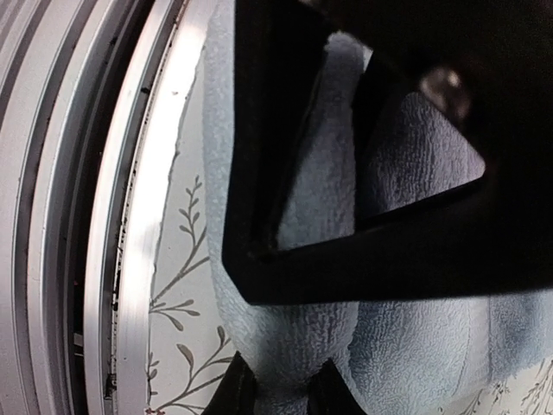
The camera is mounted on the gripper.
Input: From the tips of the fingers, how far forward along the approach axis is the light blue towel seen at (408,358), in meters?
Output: around 0.011 meters
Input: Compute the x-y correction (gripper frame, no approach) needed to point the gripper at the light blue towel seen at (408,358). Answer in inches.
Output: right: 2.3 inches; down: 1.0 inches
